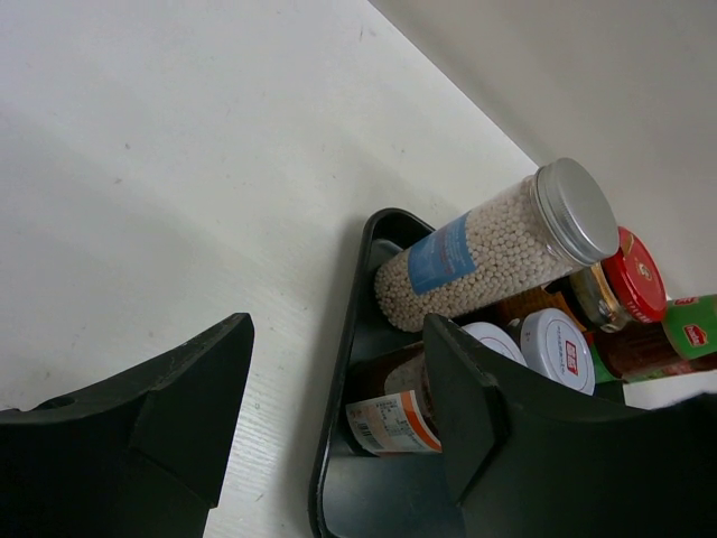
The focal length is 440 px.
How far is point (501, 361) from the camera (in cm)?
9.7
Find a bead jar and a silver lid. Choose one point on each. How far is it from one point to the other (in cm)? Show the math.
Bead jar: pixel (549, 226), depth ≈ 21.5 cm
Silver lid: pixel (576, 210), depth ≈ 21.4 cm
Offset in the image plane ≈ 1.5 cm
Depth offset = 21.5 − 21.4 = 0.1 cm
Straight-line distance = √(offset in the image plane² + depth offset²) = √(1.5² + 0.1²) = 1.5 cm
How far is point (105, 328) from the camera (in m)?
0.209
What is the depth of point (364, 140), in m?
0.378
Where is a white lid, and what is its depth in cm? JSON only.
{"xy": [556, 352], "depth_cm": 26.0}
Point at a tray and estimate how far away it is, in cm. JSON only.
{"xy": [364, 495], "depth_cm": 25.8}
